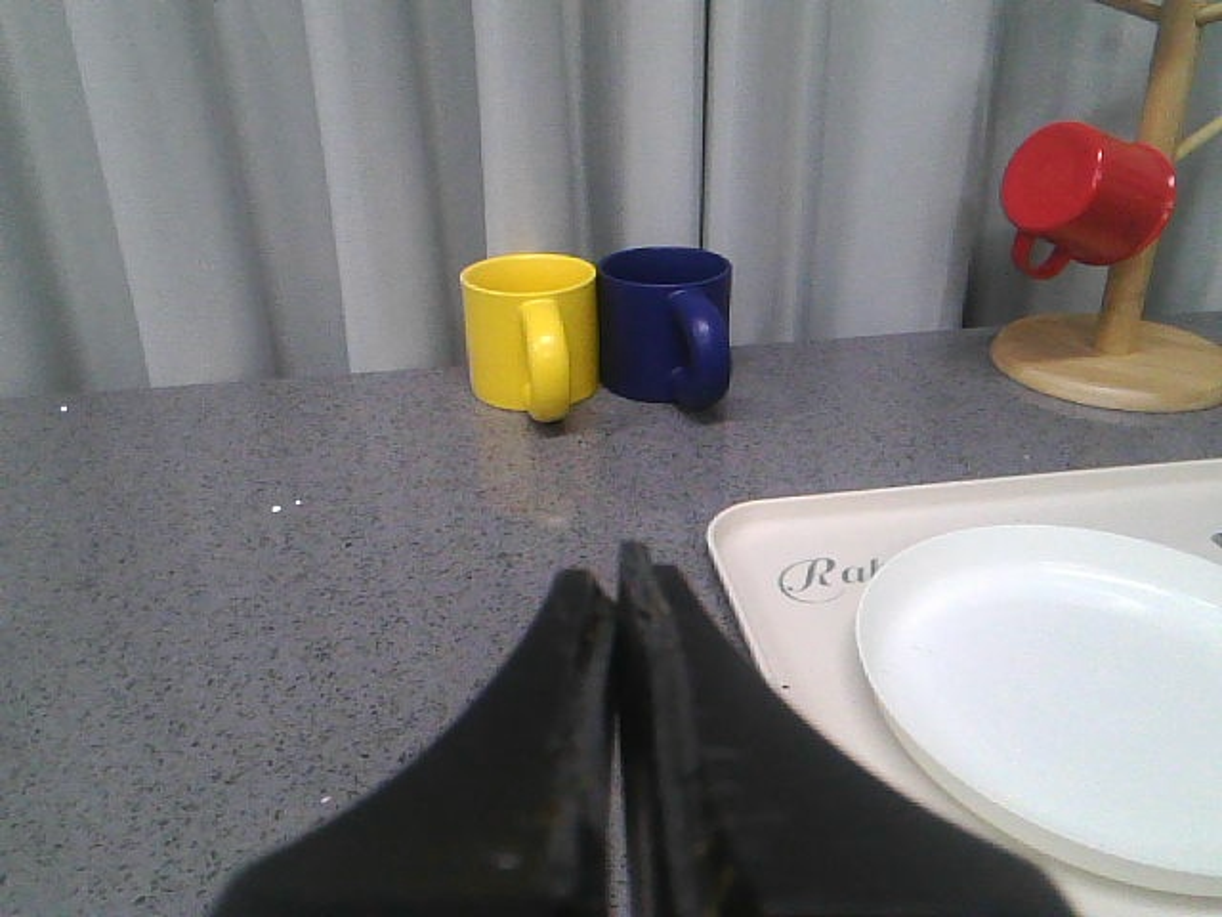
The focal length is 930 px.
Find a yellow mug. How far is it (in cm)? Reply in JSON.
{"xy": [527, 304], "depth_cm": 56.6}
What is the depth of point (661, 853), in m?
0.082
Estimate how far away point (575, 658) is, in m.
0.094
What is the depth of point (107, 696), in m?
0.376
